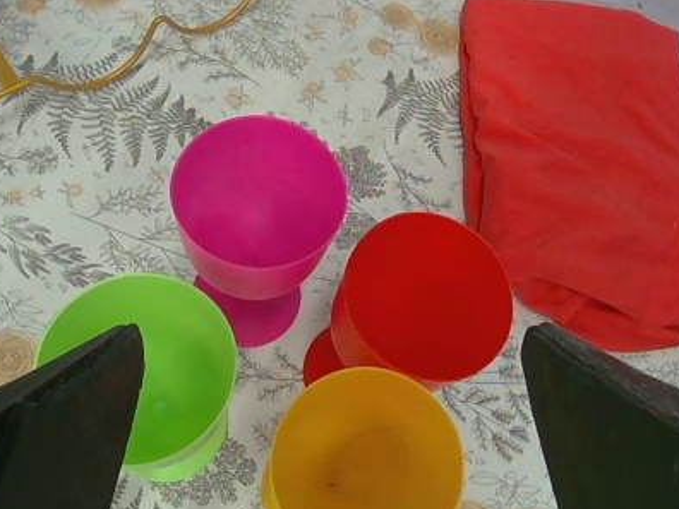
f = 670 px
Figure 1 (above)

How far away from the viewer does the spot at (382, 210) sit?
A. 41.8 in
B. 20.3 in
B
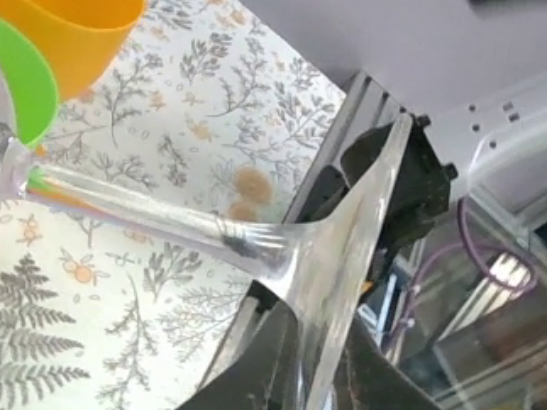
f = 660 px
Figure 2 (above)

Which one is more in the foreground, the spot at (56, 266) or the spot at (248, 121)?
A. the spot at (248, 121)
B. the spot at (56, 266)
B
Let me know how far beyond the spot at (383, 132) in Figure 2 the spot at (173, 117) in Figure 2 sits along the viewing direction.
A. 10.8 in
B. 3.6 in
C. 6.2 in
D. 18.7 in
B
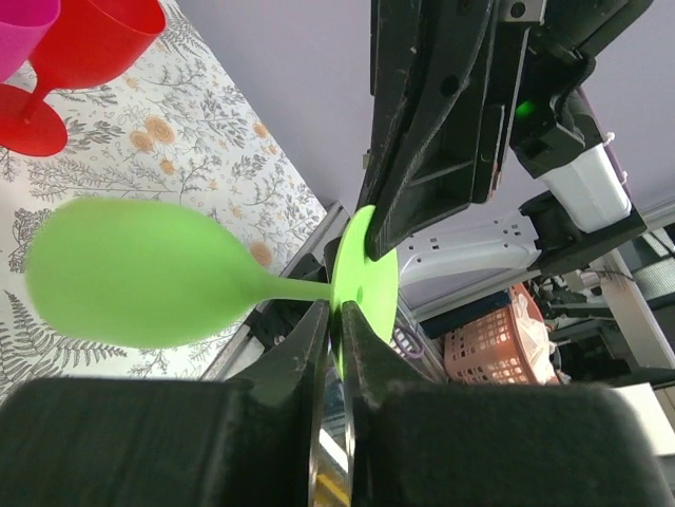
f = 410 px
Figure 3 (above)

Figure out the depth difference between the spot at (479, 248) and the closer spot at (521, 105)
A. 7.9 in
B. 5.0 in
A
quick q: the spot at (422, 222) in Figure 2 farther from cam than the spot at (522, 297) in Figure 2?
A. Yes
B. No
B
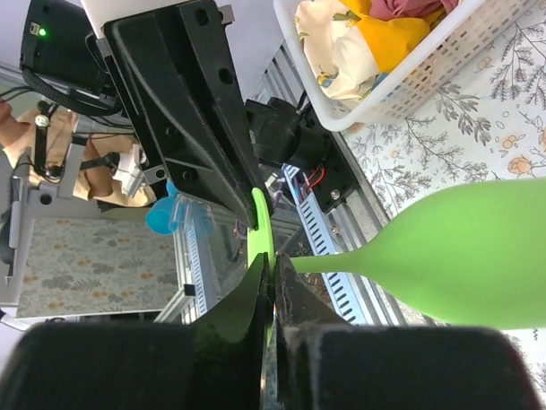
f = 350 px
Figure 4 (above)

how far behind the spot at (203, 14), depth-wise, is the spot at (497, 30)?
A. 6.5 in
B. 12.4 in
A
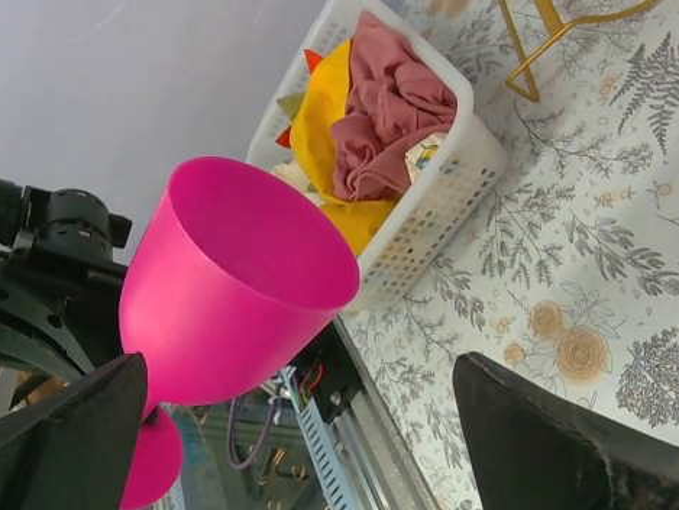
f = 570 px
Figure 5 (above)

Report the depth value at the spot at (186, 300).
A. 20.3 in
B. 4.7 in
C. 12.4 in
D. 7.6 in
D
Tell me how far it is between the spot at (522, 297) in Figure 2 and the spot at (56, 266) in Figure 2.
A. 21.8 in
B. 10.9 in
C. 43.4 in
A
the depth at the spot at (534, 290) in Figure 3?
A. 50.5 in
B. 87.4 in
A
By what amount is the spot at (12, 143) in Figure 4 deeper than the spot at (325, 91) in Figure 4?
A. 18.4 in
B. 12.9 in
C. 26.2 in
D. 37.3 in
D
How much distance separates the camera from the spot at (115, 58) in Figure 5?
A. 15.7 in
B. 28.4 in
B
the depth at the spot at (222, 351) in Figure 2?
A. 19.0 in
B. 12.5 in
A
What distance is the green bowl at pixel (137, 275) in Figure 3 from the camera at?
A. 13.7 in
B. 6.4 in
B
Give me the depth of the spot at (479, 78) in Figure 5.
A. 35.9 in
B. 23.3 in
B
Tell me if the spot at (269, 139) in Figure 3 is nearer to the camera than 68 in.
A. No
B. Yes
B
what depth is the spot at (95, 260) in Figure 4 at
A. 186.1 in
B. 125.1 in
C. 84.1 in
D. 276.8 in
C
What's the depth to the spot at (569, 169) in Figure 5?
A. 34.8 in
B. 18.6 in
B
